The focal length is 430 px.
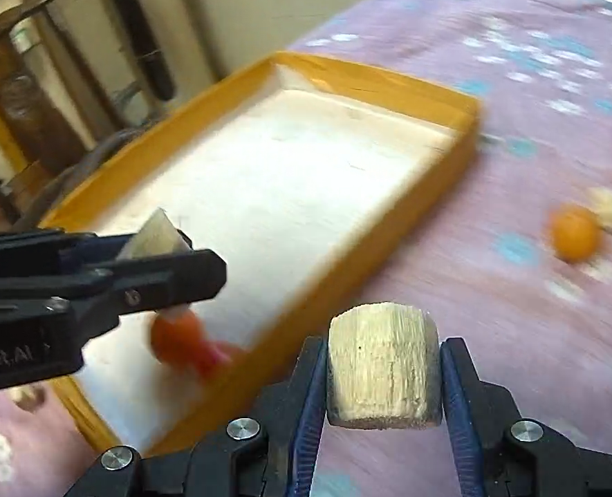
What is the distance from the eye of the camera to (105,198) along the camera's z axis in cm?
33.7

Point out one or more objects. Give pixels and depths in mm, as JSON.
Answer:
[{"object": "tray", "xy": [438, 194], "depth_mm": 253}, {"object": "red fruit", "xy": [182, 341], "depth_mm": 218}]

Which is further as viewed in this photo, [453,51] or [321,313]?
[453,51]

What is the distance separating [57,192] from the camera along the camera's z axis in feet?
2.63

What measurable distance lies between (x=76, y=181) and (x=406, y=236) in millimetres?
795

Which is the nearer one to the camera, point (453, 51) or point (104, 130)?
point (453, 51)

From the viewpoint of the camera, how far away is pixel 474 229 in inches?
9.47

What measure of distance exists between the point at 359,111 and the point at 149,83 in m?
1.76

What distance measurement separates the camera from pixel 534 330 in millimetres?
188

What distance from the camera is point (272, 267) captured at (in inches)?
10.42

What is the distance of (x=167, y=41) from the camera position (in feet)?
5.52

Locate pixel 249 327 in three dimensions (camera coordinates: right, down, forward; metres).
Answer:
(-0.033, 0.045, 0.241)

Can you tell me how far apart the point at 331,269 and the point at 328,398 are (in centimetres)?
10.4

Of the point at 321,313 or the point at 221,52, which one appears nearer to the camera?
the point at 321,313

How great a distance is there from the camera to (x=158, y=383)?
0.760ft

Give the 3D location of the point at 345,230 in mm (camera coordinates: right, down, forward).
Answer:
(25, -11, 269)

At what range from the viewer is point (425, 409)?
9.5 centimetres

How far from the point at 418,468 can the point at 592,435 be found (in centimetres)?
8.1
